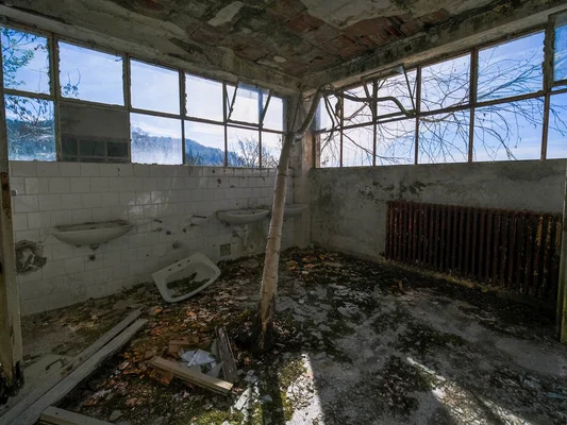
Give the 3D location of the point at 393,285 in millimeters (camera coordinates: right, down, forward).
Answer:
(1256, 839, 3305)

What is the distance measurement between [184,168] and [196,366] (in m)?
2.36

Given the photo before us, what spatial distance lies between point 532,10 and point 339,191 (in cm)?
274

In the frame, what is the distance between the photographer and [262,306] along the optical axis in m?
2.07

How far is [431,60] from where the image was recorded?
11.3ft

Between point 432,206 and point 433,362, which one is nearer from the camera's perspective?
point 433,362

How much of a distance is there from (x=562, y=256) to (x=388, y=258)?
185 cm

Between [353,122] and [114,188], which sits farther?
[353,122]

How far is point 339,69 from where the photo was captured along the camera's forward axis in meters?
3.95

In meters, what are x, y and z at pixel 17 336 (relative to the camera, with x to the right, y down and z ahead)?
(-1.24, 0.58, 1.30)

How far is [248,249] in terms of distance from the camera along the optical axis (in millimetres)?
4324

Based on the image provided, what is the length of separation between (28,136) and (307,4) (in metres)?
2.82

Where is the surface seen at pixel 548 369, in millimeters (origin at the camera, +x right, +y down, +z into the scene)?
(1707, 1013, 1881)

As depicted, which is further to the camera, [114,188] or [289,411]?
[114,188]

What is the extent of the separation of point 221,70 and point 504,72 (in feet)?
10.3

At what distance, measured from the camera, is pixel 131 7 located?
8.60 feet

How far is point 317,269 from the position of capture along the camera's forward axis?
3893 mm

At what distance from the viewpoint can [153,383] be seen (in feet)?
5.71

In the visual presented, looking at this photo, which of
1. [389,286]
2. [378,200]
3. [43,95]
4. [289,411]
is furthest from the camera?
[378,200]

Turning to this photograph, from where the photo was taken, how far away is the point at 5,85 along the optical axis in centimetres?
245

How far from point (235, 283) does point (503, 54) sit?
3770 mm

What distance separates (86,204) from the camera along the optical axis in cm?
279

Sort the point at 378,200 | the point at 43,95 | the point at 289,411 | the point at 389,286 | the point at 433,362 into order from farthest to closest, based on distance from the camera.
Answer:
1. the point at 378,200
2. the point at 389,286
3. the point at 43,95
4. the point at 433,362
5. the point at 289,411
